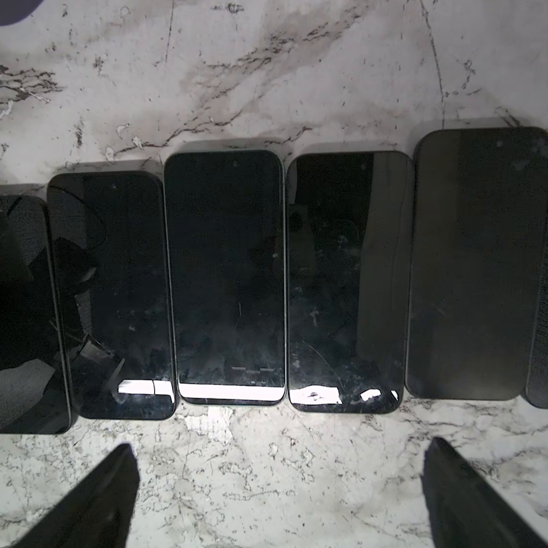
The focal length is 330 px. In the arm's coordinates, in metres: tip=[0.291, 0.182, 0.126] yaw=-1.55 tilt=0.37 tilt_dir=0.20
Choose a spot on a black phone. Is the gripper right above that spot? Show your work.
Black phone: pixel (106, 209)
Going straight down, the gripper lands at: (276, 348)
Gap right in the image: about -0.101 m
Gap up in the image: about 0.079 m
Image right, in the arm's axes = (cos(yaw), sin(yaw)) = (cos(-1.55), sin(-1.55)) = (0.021, -1.000)
Image up, in the arm's axes = (-sin(yaw), cos(yaw)) = (1.000, 0.021)
Move = gap right * image right + gap up * image up = -0.101 * (0.021, -1.000) + 0.079 * (1.000, 0.021) = (0.077, 0.103) m
New position = tip + move = (0.291, 0.182) + (0.077, 0.103) = (0.368, 0.285) m
Length of the move = sqrt(0.077^2 + 0.103^2) = 0.129 m
Lined up (within 0.02 m)? 0.129 >= 0.02, so no
